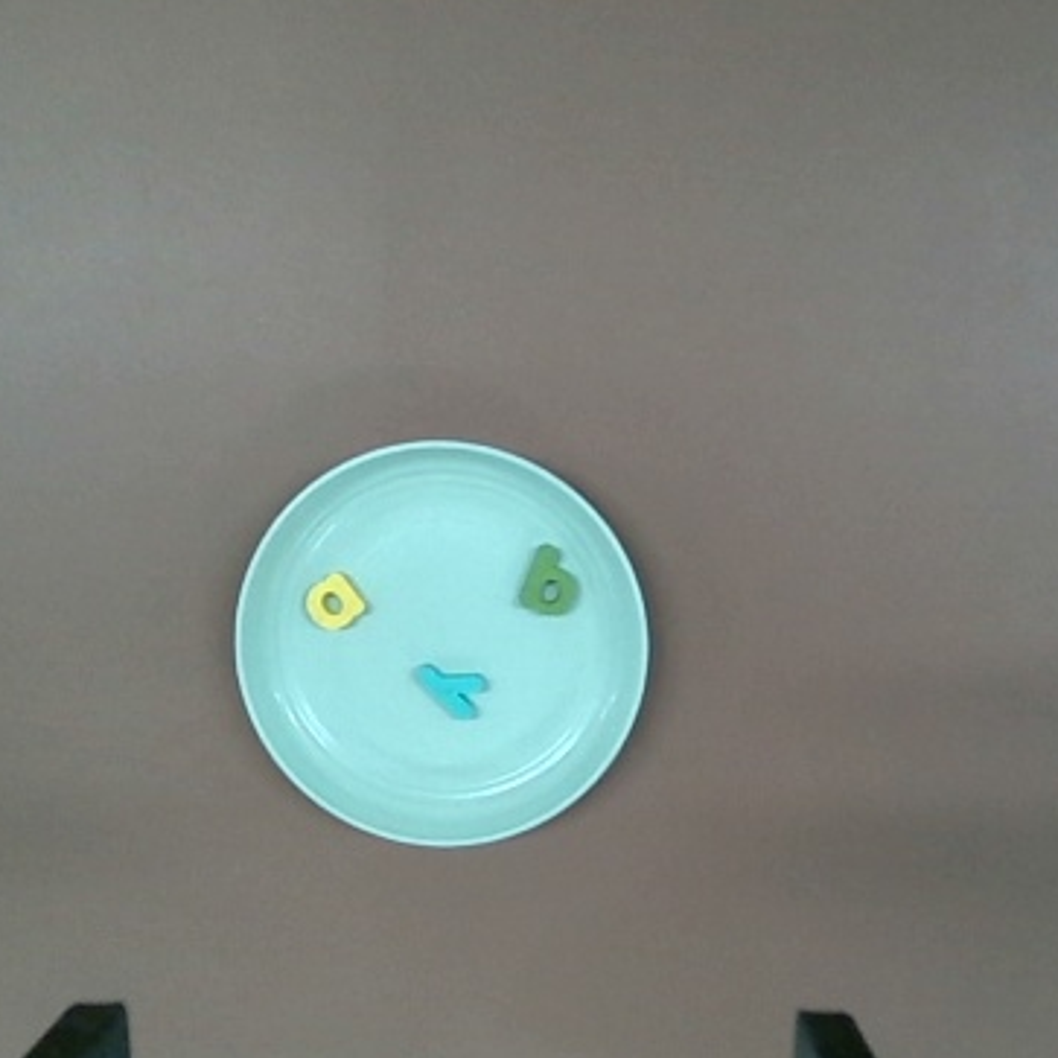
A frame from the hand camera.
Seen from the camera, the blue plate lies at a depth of 0.557 m.
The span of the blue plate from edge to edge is 0.197 m.
